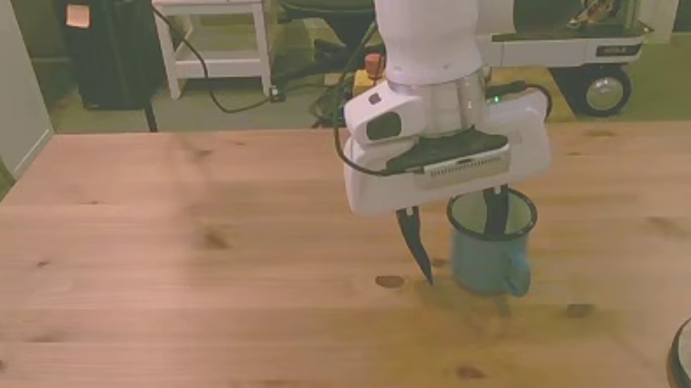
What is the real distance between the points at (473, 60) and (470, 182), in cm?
12.4
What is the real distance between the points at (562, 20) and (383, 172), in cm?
21.3
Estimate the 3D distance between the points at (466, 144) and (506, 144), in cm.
3.9
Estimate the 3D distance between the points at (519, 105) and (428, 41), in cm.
12.2
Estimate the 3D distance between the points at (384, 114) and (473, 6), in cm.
11.8
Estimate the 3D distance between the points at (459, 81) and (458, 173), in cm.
10.2
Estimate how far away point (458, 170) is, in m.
0.651
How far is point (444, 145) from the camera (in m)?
0.641
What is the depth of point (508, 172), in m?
0.660
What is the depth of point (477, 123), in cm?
63.4
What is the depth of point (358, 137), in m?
0.605
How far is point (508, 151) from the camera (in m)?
0.651
